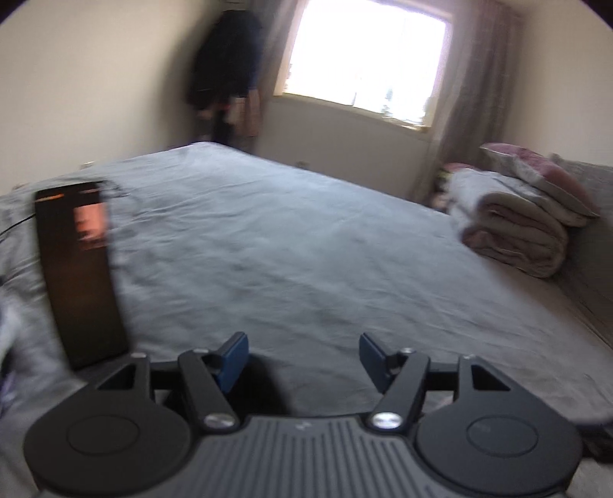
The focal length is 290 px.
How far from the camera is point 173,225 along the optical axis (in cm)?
55.2

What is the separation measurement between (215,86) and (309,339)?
7.276 feet

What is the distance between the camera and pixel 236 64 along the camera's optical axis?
1754mm

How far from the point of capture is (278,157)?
2485 millimetres

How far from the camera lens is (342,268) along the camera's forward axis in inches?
22.14

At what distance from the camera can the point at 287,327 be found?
1.227 feet

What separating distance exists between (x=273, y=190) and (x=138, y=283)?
2.197 ft

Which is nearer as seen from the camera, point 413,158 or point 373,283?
point 373,283

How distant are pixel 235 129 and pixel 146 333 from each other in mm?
2309

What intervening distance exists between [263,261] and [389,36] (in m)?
2.607

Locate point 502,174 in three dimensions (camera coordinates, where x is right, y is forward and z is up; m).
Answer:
(1.041, 1.168, 0.496)

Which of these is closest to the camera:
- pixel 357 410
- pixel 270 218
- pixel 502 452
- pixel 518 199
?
pixel 502 452

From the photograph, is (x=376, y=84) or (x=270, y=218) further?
(x=376, y=84)

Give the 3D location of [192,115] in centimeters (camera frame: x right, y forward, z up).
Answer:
(-94.7, 206.8, 132.8)

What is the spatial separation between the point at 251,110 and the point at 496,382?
2.505 m

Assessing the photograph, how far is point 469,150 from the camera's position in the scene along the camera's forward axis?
1.988 m

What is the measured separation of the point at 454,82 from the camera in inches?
70.23

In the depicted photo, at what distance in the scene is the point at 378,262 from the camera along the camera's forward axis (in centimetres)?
63.0

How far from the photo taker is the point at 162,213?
59.3 cm

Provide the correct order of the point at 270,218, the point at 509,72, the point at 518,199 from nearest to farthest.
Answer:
the point at 270,218 → the point at 518,199 → the point at 509,72

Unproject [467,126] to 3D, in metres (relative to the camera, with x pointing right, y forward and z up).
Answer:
(1.370, 1.877, 1.194)

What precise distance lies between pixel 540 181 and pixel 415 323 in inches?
36.25

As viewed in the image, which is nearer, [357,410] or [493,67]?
[357,410]
